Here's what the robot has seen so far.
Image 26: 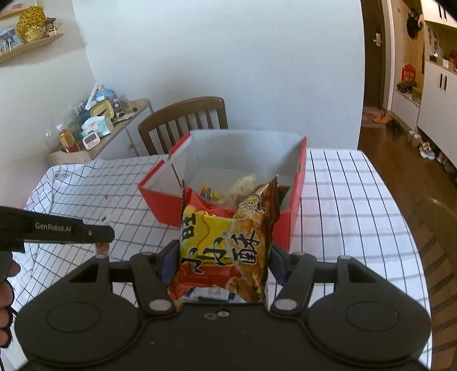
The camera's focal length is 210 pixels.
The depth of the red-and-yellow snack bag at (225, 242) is 12.0 cm.
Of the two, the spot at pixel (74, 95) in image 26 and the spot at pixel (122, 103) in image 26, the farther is the spot at pixel (122, 103) in image 26.
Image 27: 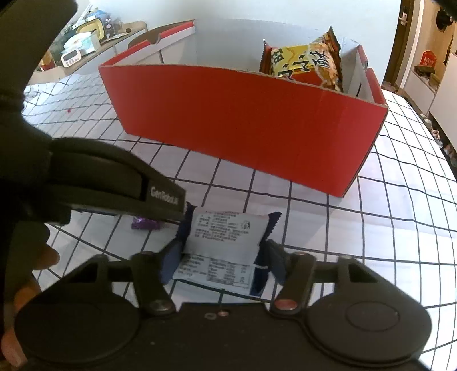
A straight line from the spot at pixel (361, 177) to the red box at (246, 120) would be 14.4 cm long.
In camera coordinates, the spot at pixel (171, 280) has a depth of 15.2 cm.
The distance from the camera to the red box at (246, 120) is 15.7 cm.
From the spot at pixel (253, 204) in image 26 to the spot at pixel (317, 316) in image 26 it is 9.0 cm.
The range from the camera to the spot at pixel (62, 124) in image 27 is 31.2 cm.
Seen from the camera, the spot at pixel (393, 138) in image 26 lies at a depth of 175.5 cm.
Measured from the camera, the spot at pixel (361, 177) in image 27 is 19.6 cm away.
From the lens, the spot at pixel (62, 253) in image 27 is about 16.6 cm away.
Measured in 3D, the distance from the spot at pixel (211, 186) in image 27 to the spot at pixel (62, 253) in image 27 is 17.3 cm.
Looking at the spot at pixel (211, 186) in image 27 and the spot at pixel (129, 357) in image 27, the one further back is the spot at pixel (211, 186) in image 27.
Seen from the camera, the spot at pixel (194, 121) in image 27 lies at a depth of 18.6 cm.
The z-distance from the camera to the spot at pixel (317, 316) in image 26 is 4.9 cm.
